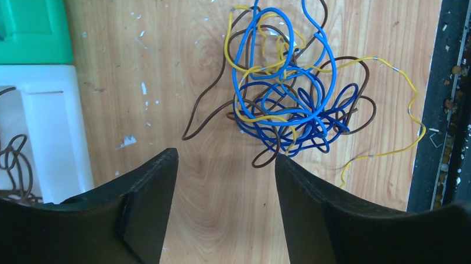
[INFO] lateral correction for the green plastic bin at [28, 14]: left
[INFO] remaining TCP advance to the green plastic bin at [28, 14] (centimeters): 4.8
